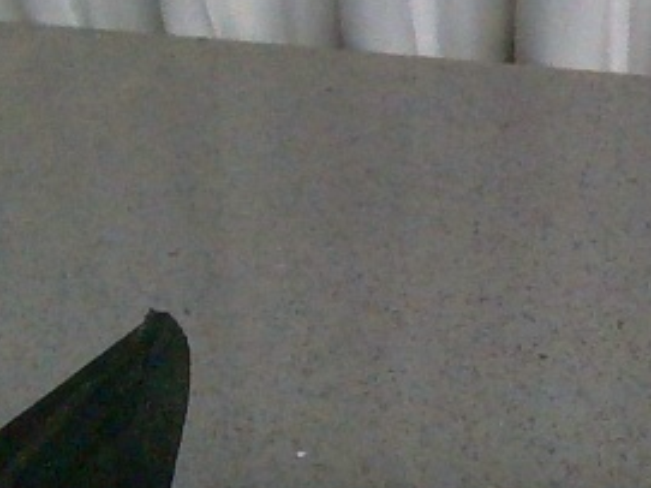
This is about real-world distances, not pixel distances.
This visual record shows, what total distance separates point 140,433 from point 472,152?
1.712 feet

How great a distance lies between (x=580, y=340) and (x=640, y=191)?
0.140 meters

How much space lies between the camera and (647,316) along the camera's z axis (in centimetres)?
45.7

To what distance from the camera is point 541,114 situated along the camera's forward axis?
637 millimetres

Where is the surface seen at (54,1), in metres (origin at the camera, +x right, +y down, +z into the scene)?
(-0.211, -0.192, 0.779)

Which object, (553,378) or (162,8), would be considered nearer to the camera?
(553,378)

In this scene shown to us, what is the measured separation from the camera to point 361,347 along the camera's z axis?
0.459 m

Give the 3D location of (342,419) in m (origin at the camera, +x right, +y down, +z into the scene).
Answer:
(0.009, 0.074, 0.423)

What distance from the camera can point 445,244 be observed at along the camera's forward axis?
0.520 metres

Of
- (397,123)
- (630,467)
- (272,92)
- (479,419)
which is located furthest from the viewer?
(272,92)

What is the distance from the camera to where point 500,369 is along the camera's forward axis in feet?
1.436

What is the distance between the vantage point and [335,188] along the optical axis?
575 millimetres

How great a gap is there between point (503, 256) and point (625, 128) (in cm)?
16.9

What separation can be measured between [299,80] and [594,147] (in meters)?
0.226

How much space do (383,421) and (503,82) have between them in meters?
0.340

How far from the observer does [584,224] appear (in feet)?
1.721

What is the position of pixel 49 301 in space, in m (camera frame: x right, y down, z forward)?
(-0.134, 0.027, 0.508)

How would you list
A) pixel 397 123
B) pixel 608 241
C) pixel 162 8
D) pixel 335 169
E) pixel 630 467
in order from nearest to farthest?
pixel 630 467 < pixel 608 241 < pixel 335 169 < pixel 397 123 < pixel 162 8

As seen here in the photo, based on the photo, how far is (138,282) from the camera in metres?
0.515

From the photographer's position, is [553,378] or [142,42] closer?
[553,378]

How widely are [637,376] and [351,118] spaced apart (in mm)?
290

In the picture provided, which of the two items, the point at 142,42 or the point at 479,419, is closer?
the point at 479,419

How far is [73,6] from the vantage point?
0.788 m
